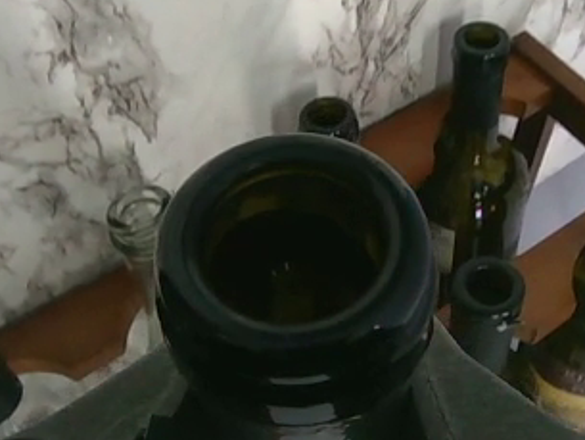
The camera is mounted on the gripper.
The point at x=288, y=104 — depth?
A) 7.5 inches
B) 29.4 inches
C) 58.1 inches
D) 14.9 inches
D)
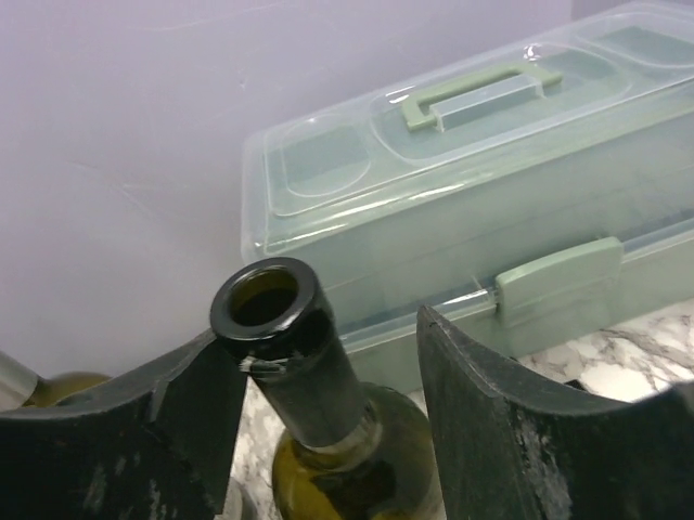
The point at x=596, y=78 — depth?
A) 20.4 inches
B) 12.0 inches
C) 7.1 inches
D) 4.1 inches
B)
